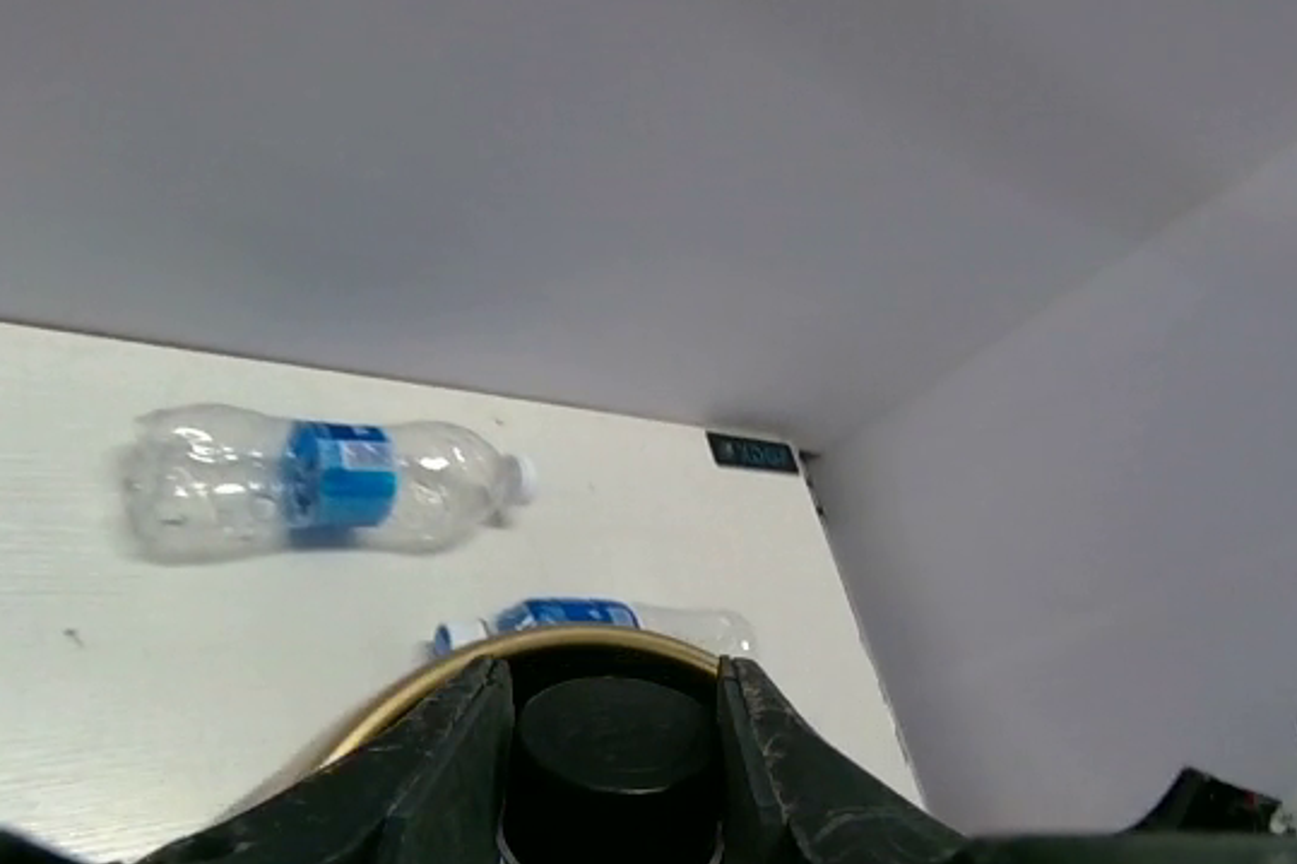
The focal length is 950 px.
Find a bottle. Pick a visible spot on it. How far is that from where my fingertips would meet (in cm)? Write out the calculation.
Where the fingertips would meet: at (614, 678), depth ~ 14.9 cm
Bottle: at (220, 480), depth ~ 50.5 cm
Ahead = object depth - fingertip depth = 50.5 - 14.9 = 35.6 cm
Right of the fingertips ~ -22.4 cm
Down from the fingertips ~ -6.6 cm
Total distance = sqrt(ahead**2 + right**2 + down**2) = sqrt(35.6**2 + (-22.4)**2 + (-6.6)**2) = 42.6 cm
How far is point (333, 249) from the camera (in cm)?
48.6
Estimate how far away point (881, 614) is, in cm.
86.4
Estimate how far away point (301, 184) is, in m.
0.44
